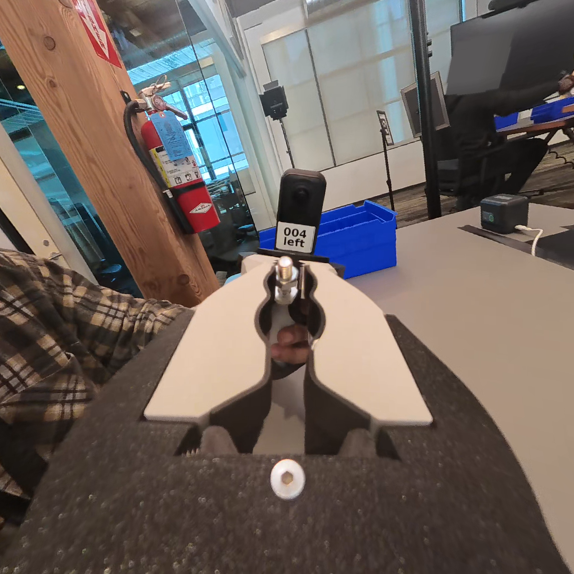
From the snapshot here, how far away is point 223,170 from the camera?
15.254ft

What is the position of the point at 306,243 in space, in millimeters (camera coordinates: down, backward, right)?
(-46, -296, 21)

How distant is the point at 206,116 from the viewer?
444.4cm

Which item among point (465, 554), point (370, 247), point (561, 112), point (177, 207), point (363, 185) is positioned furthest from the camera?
point (363, 185)

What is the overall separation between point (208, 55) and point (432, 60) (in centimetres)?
335.1

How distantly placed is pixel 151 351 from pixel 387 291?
17.17 inches

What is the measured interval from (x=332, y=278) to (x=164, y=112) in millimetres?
801

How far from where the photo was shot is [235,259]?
2571 mm

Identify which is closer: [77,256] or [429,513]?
[429,513]

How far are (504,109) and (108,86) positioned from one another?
2338 mm

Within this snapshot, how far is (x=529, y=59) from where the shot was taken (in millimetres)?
3158

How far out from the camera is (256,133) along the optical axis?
4.46m

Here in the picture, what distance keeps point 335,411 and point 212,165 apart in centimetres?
518.8

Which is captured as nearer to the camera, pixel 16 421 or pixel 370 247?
pixel 16 421

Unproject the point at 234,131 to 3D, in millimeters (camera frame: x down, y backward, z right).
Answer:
(-2514, -4523, -847)

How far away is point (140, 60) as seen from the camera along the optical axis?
12.031ft

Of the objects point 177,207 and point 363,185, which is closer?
point 177,207

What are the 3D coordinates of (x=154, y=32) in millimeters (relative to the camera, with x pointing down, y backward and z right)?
(-2971, -3268, -1553)

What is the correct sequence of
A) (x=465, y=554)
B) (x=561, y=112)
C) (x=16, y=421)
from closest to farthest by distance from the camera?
(x=465, y=554) → (x=16, y=421) → (x=561, y=112)

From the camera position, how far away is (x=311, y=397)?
0.07 m

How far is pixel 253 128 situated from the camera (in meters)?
4.42

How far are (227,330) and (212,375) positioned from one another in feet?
0.06

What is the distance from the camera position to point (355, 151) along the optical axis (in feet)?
15.83
